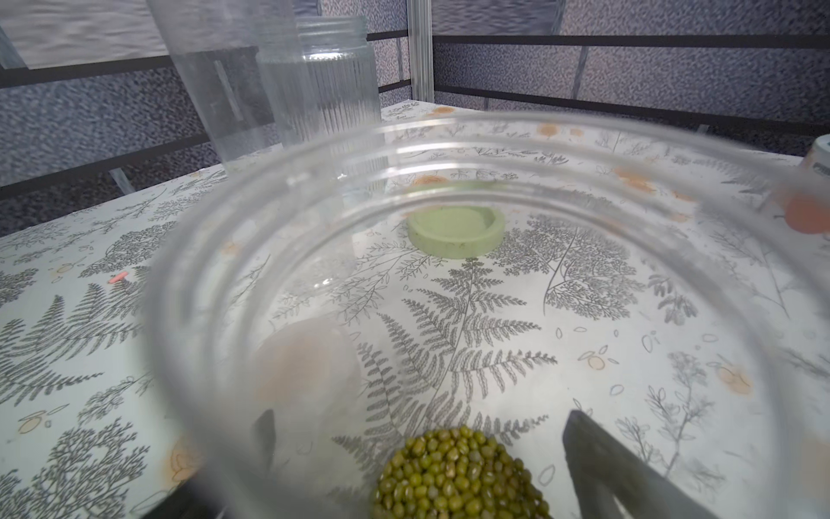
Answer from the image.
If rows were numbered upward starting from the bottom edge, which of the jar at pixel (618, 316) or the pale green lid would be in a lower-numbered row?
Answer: the jar
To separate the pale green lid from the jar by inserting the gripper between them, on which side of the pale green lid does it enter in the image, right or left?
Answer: right
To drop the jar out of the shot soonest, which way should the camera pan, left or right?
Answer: left
